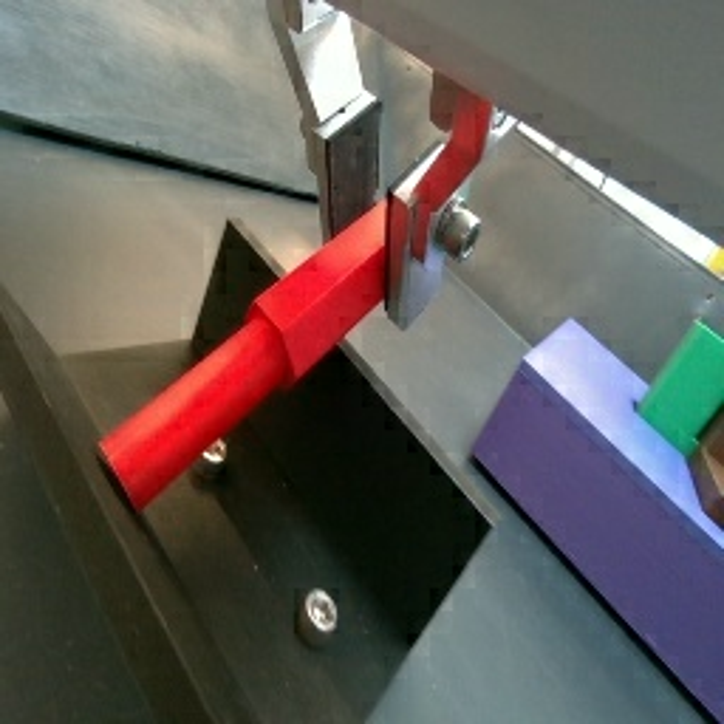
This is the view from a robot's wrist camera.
Question: Estimate how far from the lens pixel (417, 533) is. A rough figure will do. Say it as you would aloud.
Answer: five inches

Question: Pixel (120, 405) from pixel (592, 595), distance? A rough figure will do. Say it as you would aloud.
Answer: nine inches

Question: Pixel (403, 72) vs pixel (120, 405): is the first one nearer the camera? True or false?
Answer: false

Question: What is the Euclidean distance between pixel (417, 533) and pixel (403, 72)? A rough figure will do. Say it as you would aloud.
Answer: twenty-two inches

Question: Which is further off, pixel (592, 595) or pixel (386, 233)?
Answer: pixel (592, 595)

Question: If you stretched a string from pixel (615, 233) straight to pixel (386, 233), how long would it be? A rough figure will do. Say it as you would aloud.
Answer: eighteen inches

Question: how far away is pixel (615, 233) from the camera in this shot
A rough figure will do. Say it as you would aloud.
Answer: nineteen inches

Question: What is the distance between the camera and pixel (202, 207)? A rough figure will do. Say it as you would aloud.
Answer: eleven inches

